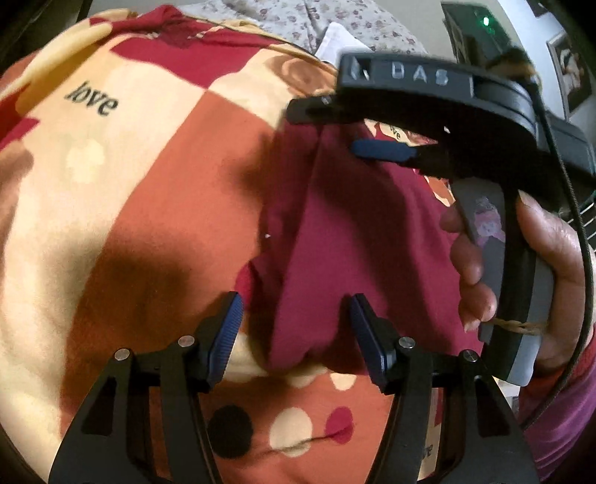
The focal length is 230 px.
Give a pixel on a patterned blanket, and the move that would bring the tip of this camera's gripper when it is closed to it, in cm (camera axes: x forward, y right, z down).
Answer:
[111,185], offset (-3.9, -9.8, -6.6)

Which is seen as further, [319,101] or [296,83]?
[296,83]

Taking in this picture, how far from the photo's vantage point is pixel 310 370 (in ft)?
0.434

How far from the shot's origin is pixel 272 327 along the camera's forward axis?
0.430 ft

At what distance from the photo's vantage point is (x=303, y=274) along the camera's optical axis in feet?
0.401

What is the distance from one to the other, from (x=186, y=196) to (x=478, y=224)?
0.157 meters

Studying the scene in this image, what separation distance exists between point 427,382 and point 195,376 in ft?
0.250

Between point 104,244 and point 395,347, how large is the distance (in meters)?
0.137

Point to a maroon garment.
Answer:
(354, 231)

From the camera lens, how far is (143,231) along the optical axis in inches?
3.91

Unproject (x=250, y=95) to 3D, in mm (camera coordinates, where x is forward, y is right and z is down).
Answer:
(159, -37, -122)

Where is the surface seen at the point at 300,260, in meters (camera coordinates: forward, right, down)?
(0.123, 0.003, 0.009)

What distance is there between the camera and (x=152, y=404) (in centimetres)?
7.2

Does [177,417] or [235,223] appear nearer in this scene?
[177,417]

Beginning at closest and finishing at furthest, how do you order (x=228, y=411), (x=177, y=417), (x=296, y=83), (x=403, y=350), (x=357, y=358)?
(x=177, y=417), (x=403, y=350), (x=228, y=411), (x=357, y=358), (x=296, y=83)

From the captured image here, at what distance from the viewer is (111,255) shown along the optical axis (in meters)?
0.084

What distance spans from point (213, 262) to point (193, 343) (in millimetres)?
55

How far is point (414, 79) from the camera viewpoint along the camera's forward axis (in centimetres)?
5.9

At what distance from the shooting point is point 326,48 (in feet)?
1.723
